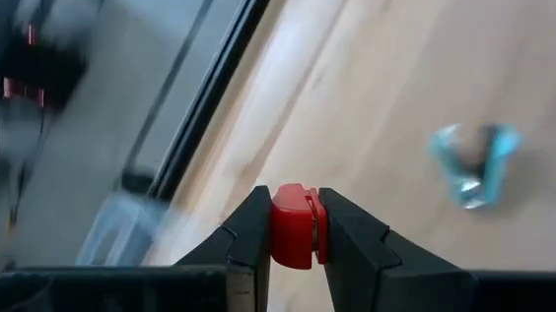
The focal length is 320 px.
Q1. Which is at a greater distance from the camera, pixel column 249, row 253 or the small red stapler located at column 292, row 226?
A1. small red stapler located at column 292, row 226

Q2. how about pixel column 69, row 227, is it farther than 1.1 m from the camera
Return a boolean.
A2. true

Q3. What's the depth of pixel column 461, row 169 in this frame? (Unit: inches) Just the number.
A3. 8.7

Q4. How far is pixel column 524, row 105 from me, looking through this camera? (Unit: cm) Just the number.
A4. 22.4

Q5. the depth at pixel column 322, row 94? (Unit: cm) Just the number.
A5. 30.5

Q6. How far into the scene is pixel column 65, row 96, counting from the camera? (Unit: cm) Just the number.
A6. 231.1

